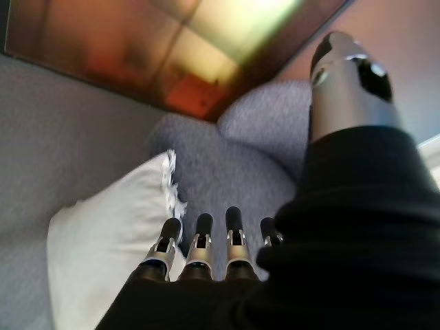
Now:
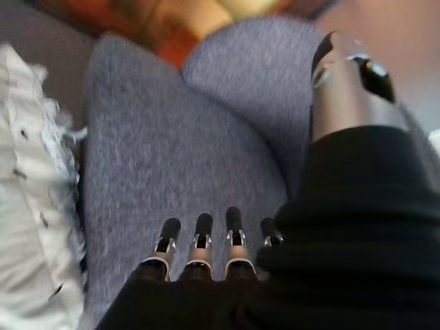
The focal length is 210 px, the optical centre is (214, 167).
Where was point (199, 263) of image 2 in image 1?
on the gripper
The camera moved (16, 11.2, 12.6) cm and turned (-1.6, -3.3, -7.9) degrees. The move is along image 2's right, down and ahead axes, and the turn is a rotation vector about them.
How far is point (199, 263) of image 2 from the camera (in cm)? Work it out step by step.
In image 1: it moves with the camera, so can't triangulate
Depth ~ 9.3 cm
